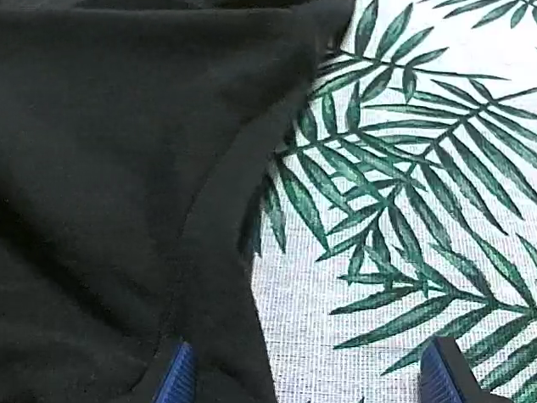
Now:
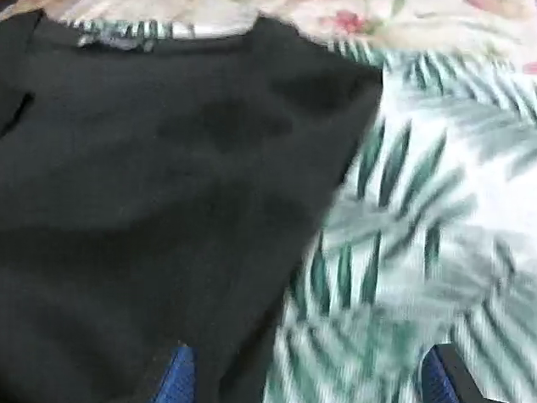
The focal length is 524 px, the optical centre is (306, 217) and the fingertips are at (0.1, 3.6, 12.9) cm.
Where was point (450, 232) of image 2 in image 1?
[426, 76]
